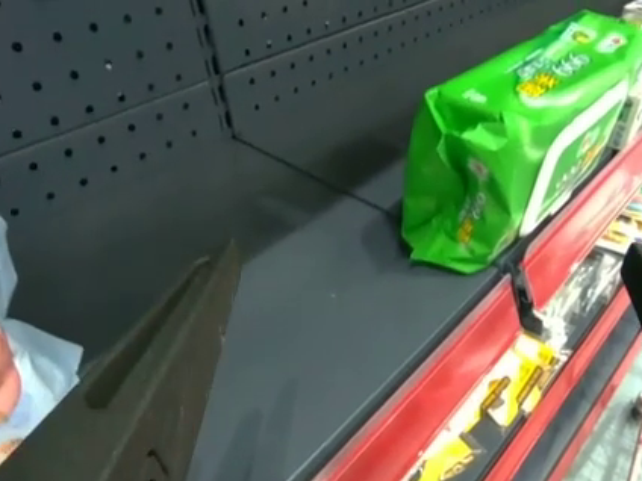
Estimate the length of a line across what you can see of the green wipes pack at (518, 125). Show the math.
Physical size ≈ 21.3 cm
Edge pixels: (401, 227), (635, 25)
Apparent size = sqrt((635 - 401)^2 + (227 - 25)^2) = 309 px
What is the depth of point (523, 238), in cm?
34.5
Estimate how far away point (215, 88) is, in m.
0.45
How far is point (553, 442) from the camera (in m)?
1.06
